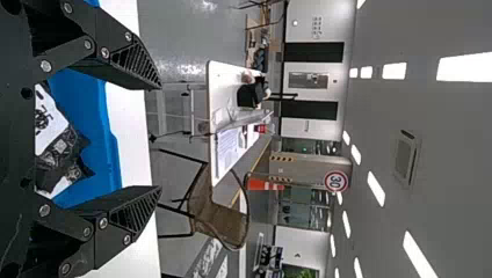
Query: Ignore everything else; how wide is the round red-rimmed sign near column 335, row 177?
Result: ~17.6 in
